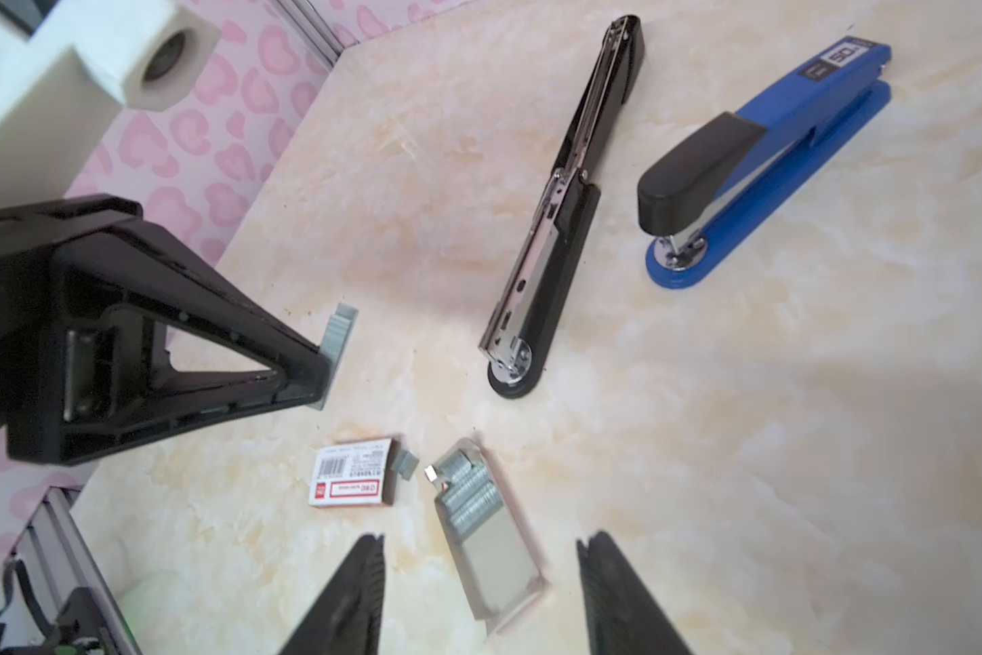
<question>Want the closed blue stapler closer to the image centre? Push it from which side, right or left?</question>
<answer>Right.</answer>
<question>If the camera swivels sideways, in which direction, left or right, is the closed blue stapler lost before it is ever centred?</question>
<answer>Left.</answer>
